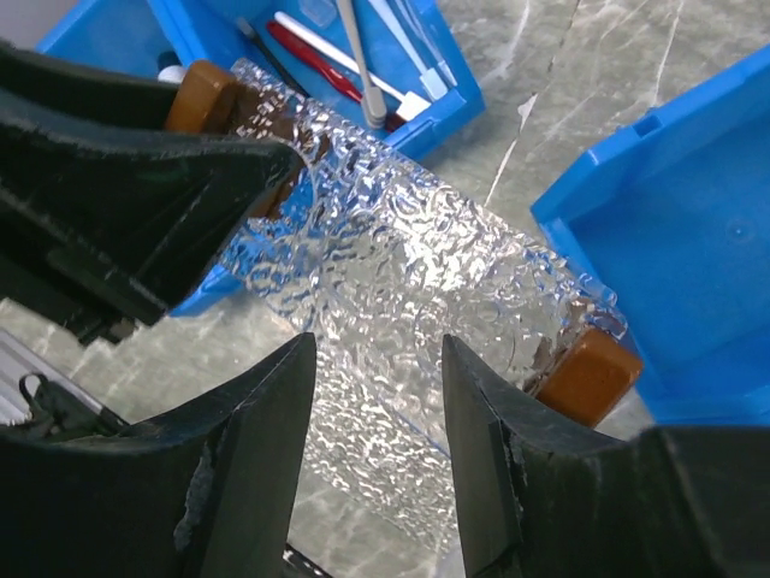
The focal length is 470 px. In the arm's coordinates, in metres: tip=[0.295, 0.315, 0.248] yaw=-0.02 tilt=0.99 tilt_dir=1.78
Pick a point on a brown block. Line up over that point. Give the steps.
Brown block: pixel (597, 370)
Where the gripper would land: (415, 341)
Offset right in the image ~ 0.065 m
Offset up in the image ~ -0.008 m
Image right, in the arm's axes = (cos(yaw), sin(yaw)) = (cos(-0.02), sin(-0.02)) = (1.000, -0.020)
Image up, in the arm's axes = (-sin(yaw), cos(yaw)) = (0.020, 1.000)
Move = offset right * image right + offset up * image up = 0.065 * (1.000, -0.020) + (-0.008) * (0.020, 1.000) = (0.065, -0.009) m
Goal = tip + move = (0.295, 0.315) + (0.065, -0.009) = (0.360, 0.306) m
Distance to move = sqrt(0.065**2 + (-0.009)**2) = 0.066 m
Lined up before the move (within 0.02 m)? 0.066 >= 0.02, so no
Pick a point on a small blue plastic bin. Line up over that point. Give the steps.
Small blue plastic bin: pixel (658, 211)
Where the gripper would land: (415, 341)
Offset right in the image ~ 0.120 m
Offset up in the image ~ 0.085 m
Image right, in the arm's axes = (cos(yaw), sin(yaw)) = (cos(-0.02), sin(-0.02)) = (1.000, -0.020)
Image up, in the arm's axes = (-sin(yaw), cos(yaw)) = (0.020, 1.000)
Move = offset right * image right + offset up * image up = 0.120 * (1.000, -0.020) + 0.085 * (0.020, 1.000) = (0.122, 0.083) m
Goal = tip + move = (0.295, 0.315) + (0.122, 0.083) = (0.417, 0.398) m
Distance to move = sqrt(0.122**2 + 0.083**2) = 0.148 m
Lined up before the move (within 0.02 m)? 0.148 >= 0.02, so no
